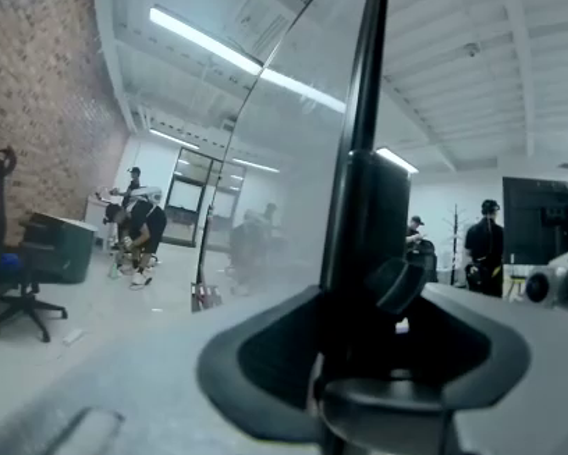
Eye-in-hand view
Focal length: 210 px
Q: Compare the depth of the point at column 167, row 145 and the point at column 190, row 49; which is closer to the camera? Reply in plain English.
A: That would be the point at column 190, row 49.
Q: From where this photo was taken, how far away is the point at column 412, row 130, in m? Roughly is fine. Reply in plain English.
A: Maybe 2.3 m.
Q: Let me know the depth of the point at column 414, row 159. In m, please. Roughly is fine. Reply in plain English.
A: Its depth is about 3.2 m.
Q: distance camera the point at column 159, row 166
In m, please. Roughly is fine. Reply in plain English.
A: Close to 4.5 m.
